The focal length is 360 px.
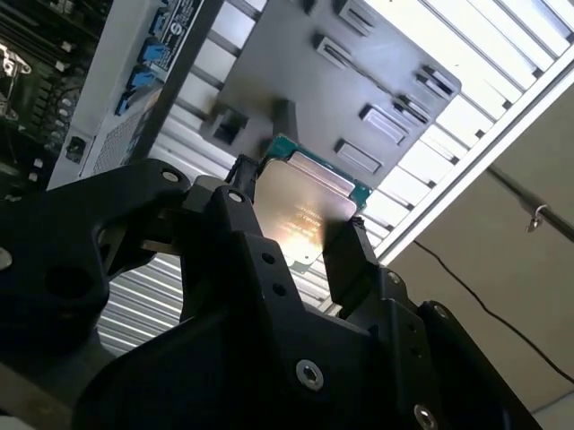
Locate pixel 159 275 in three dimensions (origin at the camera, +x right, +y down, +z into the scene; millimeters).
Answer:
(-187, 90, 521)

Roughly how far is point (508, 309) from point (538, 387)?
0.90m

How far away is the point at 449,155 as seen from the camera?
431 mm

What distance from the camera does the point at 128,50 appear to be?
205 millimetres

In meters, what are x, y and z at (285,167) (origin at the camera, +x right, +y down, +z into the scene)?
(0.000, -0.017, 0.132)

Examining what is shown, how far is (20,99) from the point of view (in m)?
0.36

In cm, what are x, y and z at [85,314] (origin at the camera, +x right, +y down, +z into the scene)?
(-3.4, 1.7, 6.0)

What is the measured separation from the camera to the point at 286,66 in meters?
0.37

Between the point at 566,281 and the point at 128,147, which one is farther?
the point at 566,281

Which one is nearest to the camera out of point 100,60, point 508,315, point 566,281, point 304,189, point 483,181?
point 304,189

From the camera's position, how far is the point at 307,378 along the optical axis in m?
0.06

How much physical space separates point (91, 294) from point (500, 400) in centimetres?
9.4

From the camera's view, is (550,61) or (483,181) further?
(483,181)

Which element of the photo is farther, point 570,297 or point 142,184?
point 570,297

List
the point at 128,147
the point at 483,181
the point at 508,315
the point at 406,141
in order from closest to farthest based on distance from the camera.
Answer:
1. the point at 128,147
2. the point at 406,141
3. the point at 483,181
4. the point at 508,315

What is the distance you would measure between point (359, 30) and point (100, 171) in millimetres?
276

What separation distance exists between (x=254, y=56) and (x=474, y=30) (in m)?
0.23

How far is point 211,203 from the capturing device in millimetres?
107

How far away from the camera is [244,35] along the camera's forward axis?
357 millimetres

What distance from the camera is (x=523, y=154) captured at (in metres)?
1.33

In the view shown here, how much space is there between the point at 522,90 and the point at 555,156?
122.3 centimetres

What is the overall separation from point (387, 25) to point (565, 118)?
1301 millimetres

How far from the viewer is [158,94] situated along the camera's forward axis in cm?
36.1
